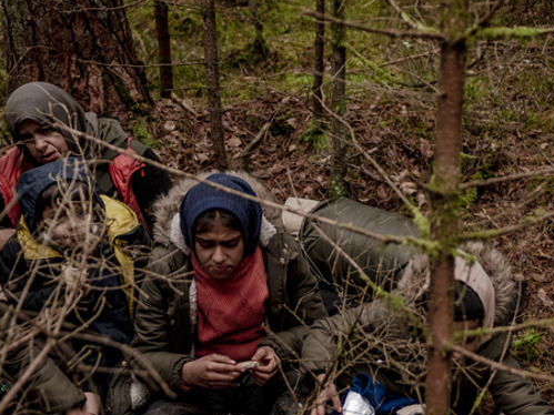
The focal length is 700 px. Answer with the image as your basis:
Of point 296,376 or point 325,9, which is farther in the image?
point 325,9

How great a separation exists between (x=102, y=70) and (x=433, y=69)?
2831mm

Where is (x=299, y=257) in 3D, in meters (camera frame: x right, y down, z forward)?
(0.15, 0.32, 4.44)

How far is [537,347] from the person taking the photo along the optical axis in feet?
15.2

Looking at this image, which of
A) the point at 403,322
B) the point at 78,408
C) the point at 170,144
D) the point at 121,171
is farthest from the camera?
the point at 170,144

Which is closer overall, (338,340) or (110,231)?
(338,340)

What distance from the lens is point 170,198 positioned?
180 inches

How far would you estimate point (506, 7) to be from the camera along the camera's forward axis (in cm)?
757

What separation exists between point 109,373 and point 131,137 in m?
2.38

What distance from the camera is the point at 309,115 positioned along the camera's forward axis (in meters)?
7.18

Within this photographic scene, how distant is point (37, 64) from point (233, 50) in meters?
2.97

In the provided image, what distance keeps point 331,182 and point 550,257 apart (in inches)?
77.3

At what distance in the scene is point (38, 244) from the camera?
4735mm

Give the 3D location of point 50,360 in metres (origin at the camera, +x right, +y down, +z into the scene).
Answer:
(-1.39, 0.97, 4.66)

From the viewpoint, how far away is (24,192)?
4.56 m

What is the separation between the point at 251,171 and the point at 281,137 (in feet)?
2.04

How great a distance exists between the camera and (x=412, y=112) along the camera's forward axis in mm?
7101

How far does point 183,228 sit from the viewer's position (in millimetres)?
4178

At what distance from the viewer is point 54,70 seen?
642cm

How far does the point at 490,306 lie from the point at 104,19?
433 centimetres

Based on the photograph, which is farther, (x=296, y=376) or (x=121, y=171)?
(x=121, y=171)

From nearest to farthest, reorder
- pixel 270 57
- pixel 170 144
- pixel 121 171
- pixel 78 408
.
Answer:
pixel 78 408, pixel 121 171, pixel 170 144, pixel 270 57

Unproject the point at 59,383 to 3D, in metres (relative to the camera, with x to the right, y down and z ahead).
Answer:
(-1.30, 1.08, 4.50)
